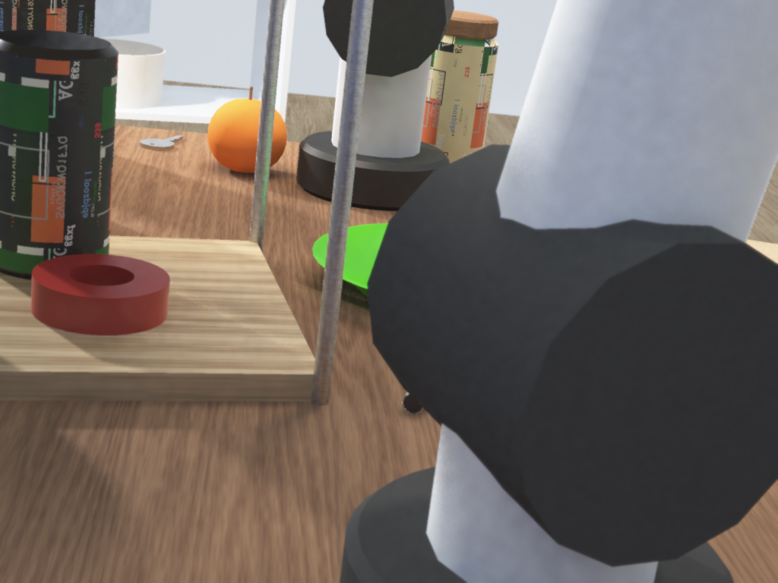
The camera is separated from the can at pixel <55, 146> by 654 mm.
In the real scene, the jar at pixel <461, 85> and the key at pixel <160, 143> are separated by 247 mm, point to point.
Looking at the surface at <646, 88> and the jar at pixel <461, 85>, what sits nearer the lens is the surface at <646, 88>.
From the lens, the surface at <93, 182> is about 673 mm away.
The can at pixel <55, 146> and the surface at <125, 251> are 103 mm apart.
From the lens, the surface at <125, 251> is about 742 mm away.
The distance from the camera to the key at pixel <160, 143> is 1047 mm.
